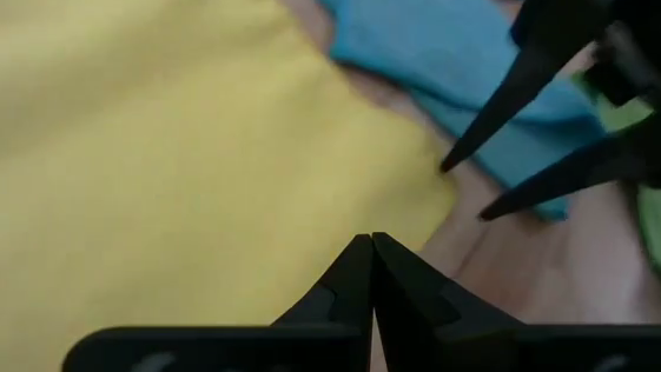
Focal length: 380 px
How far is it from the spot at (628,146) over to the spot at (557,12) in cm?

Estimated: 5.3 centimeters.

What is the distance between the camera and the spot at (596,208) in cm?

Estimated at 22.4 centimeters.

For my depth test, please say which of the spot at (628,146) and the spot at (79,233) is the farther object.

The spot at (628,146), by depth.

Find the distance between the spot at (422,314) and the camera. (in cm)

Close to 6.1 centimeters.

What's the distance to the spot at (74,196) from the camera position in cm?

About 11.5 centimeters.

How far off is the spot at (554,19) from whoever took this picture in cm?

The spot at (554,19) sits about 13.3 centimeters away.

From the camera, how far is the spot at (557,12) in cm?

That's 13.2 centimeters.

